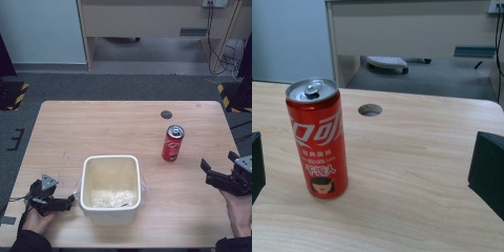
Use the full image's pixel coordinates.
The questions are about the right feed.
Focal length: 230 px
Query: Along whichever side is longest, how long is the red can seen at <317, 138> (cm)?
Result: The estimate for the length of the red can seen at <317, 138> is 15.0 cm.
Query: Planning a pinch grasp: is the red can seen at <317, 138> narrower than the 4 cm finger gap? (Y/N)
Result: N.
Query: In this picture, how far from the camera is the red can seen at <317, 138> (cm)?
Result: The camera is separated from the red can seen at <317, 138> by 23.4 cm.
